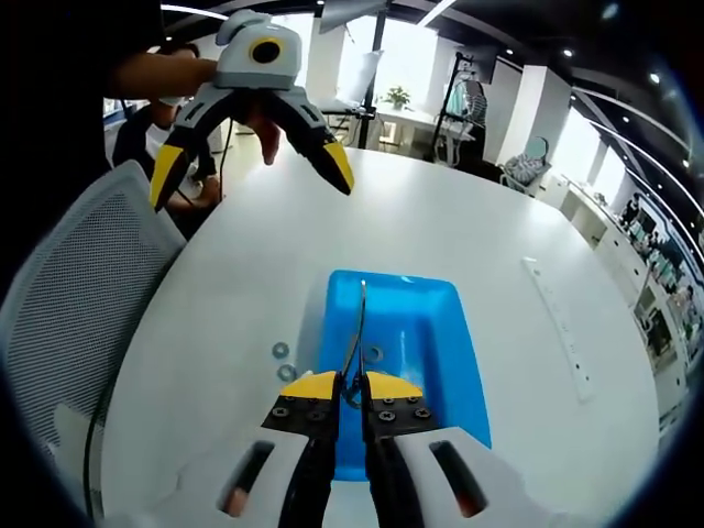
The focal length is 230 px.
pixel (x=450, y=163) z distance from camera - 77.6 in
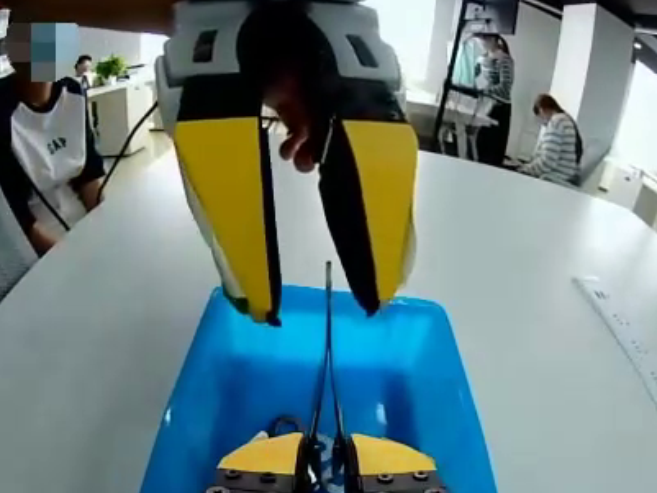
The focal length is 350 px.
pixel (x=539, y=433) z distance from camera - 6.3 in
